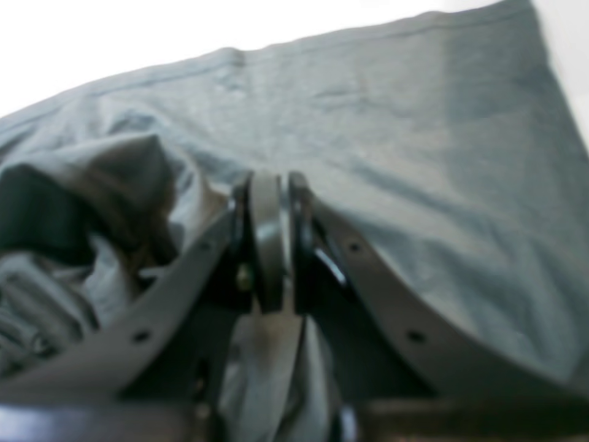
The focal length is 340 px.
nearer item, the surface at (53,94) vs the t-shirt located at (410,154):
The t-shirt located at (410,154)
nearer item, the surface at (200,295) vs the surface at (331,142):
The surface at (200,295)
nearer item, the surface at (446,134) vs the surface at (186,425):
The surface at (186,425)
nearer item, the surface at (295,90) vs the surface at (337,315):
The surface at (337,315)
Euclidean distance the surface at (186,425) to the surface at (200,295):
0.034 m
